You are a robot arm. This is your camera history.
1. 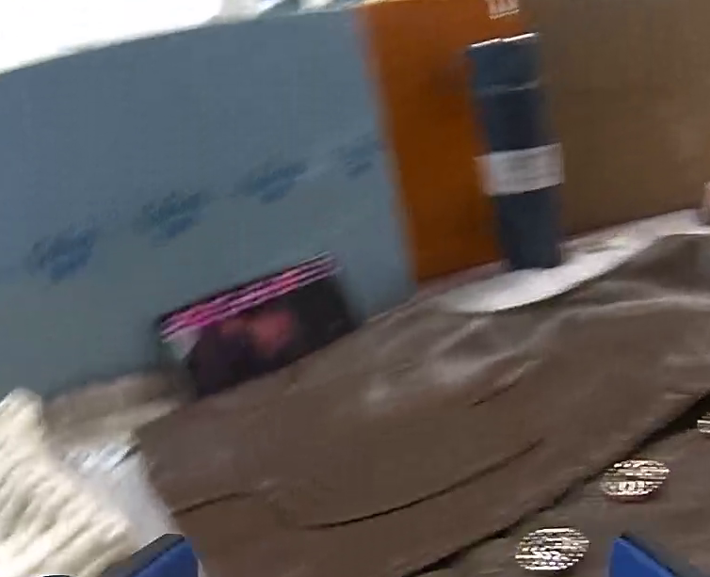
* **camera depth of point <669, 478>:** 251 millimetres
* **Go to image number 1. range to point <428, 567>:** 240 millimetres
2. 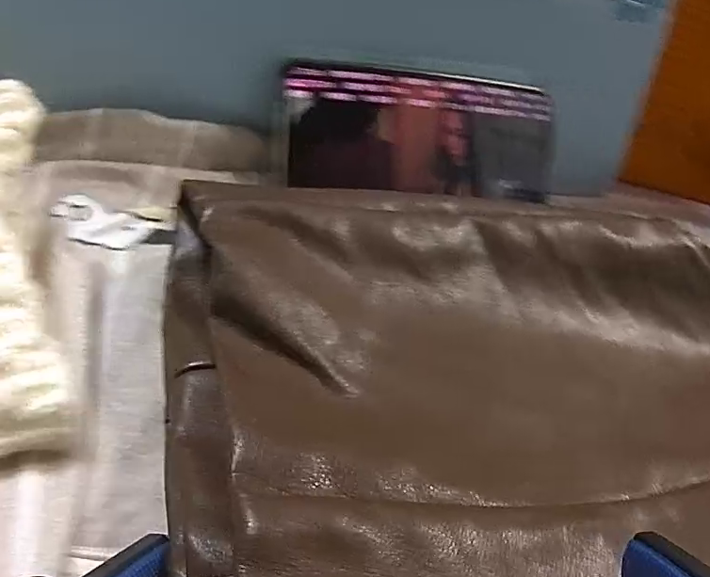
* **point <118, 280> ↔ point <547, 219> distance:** 154 millimetres
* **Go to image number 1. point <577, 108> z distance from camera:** 719 millimetres
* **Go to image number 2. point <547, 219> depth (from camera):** 252 millimetres
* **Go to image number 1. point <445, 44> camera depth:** 646 millimetres
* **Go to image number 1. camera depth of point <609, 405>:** 314 millimetres
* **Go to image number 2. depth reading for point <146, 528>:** 145 millimetres
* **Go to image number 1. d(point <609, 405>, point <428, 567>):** 128 millimetres
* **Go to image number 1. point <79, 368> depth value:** 454 millimetres
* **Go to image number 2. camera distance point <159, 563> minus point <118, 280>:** -111 millimetres
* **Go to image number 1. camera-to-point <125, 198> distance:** 469 millimetres
